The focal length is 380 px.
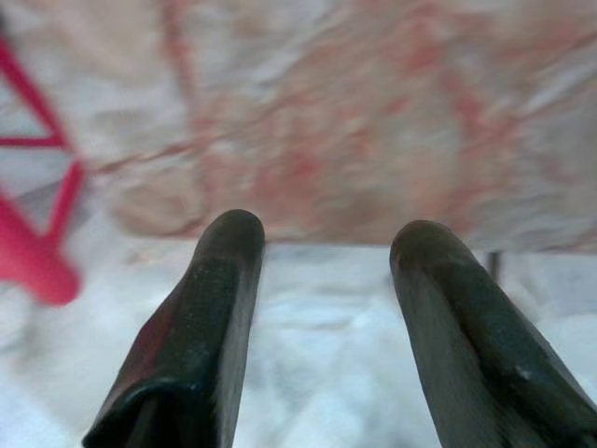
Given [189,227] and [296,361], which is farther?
[296,361]

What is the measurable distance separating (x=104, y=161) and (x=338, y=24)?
0.983 ft

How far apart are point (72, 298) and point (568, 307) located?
105.5cm

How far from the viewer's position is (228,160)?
0.43 m

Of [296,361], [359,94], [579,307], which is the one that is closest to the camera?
[359,94]

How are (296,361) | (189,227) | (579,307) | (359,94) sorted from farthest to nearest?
1. (579,307)
2. (296,361)
3. (189,227)
4. (359,94)

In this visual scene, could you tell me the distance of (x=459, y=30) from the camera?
31.4 centimetres

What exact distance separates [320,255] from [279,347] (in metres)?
0.22

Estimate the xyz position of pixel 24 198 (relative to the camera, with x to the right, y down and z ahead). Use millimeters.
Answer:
(-614, -54, 846)

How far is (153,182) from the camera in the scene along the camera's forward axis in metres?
0.46

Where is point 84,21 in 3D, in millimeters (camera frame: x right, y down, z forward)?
(-174, -163, 307)

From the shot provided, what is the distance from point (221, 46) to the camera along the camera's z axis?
32.4 centimetres

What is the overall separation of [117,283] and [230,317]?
0.81 meters

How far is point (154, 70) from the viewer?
34.2 cm

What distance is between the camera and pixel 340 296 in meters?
0.81

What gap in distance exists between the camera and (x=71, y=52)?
328 mm

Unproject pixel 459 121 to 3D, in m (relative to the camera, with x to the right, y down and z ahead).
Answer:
(0.167, -0.105, 0.393)

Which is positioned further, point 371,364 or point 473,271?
point 371,364

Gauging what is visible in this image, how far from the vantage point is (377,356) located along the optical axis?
752 millimetres

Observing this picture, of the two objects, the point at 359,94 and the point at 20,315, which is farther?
the point at 20,315

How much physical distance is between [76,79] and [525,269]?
0.93 meters

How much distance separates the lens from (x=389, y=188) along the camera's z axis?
478mm

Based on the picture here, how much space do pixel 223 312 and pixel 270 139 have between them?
0.36 metres
